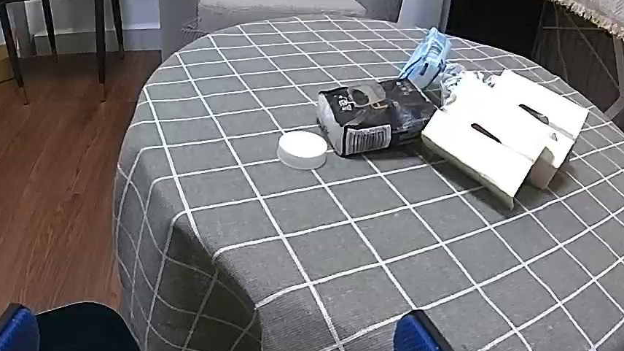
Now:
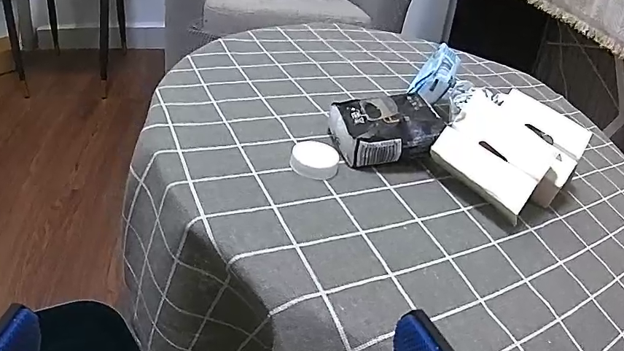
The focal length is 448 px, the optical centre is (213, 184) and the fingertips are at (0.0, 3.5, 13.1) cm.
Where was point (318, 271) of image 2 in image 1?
[306, 262]
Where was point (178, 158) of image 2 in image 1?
[163, 154]
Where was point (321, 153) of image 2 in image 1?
[309, 142]
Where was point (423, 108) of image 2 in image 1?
[413, 93]
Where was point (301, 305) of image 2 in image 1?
[287, 297]
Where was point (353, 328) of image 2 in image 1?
[342, 319]
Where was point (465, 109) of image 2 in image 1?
[455, 92]
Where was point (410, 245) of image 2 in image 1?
[401, 233]
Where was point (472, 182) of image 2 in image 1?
[465, 165]
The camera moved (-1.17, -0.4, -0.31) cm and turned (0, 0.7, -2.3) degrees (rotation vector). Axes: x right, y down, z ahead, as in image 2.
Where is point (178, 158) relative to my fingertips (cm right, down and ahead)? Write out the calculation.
In image 1: (163, 154)
Lens distortion: small
Without the rotation = (163, 154) rotated by (0, -0.7, 2.3) degrees = (159, 152)
Disparity in x = 159 - 178 = -19 px
Pixels from centre = 159 - 213 = -54 px
Depth = (focal length * move right - pixels from centre * move ahead) / disparity = (448 * (-1.17) - (-54) * (-0.31)) / (-19) = (-524.16 - 16.74) / (-19) = -540.9 / (-19) = 28.5 cm
Right of the camera = (x - centre x) * depth / focal length = (178 - 213) * 28.5 / 448 = -2.2 cm
Down from the camera = (y - centre y) * depth / focal length = (158 - 184) * 28.5 / 448 = -1.7 cm
From the fingertips = (right, down, depth) - fingertips = (-2.2, -1.7, 28.5) - (0.0, 3.5, 13.1) = (-2.2, -5.2, 15.4) cm
Would the fingertips close on that exact spot? no
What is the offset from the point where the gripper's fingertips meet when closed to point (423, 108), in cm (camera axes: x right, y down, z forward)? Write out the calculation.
In image 1: (413, 93)
Lens distortion: too large to triangulate
Estimated depth ≈ 29.5 cm
Right of the camera ≈ 15.2 cm
Down from the camera ≈ -5.5 cm
From the fingertips = (right, down, depth) - fingertips = (15.2, -5.5, 29.5) - (0.0, 3.5, 13.1) = (15.2, -9.0, 16.4) cm
Would the fingertips close on that exact spot? no
